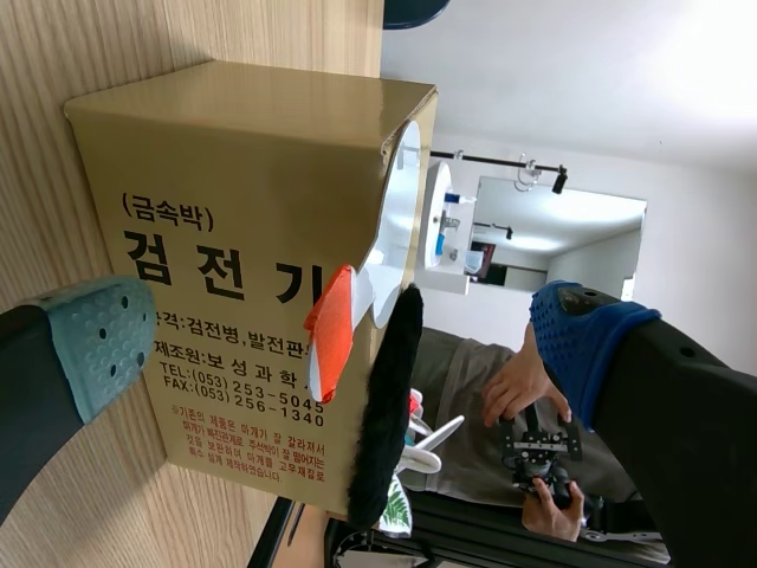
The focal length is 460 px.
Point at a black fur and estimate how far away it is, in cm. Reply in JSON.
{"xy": [387, 408], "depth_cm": 17.6}
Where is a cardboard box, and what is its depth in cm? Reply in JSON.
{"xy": [238, 174], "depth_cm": 13.3}
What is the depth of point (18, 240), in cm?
13.4
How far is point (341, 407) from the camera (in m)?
0.172
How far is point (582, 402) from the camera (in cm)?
9.5
